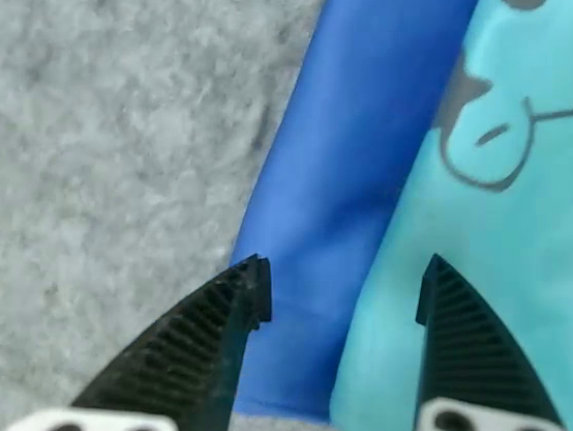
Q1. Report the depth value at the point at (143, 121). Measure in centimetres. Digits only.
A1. 15.3

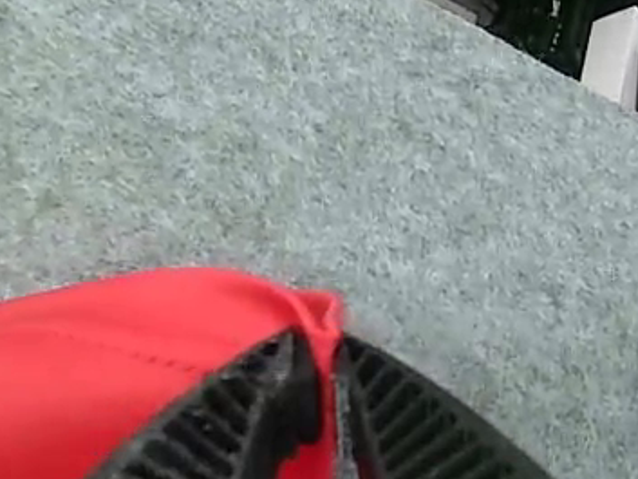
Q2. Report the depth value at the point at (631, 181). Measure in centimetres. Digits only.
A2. 24.2

